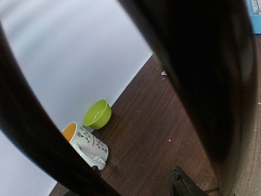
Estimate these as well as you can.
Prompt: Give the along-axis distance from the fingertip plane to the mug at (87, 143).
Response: 0.168 m

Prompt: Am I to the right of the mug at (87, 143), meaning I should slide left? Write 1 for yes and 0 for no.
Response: 1

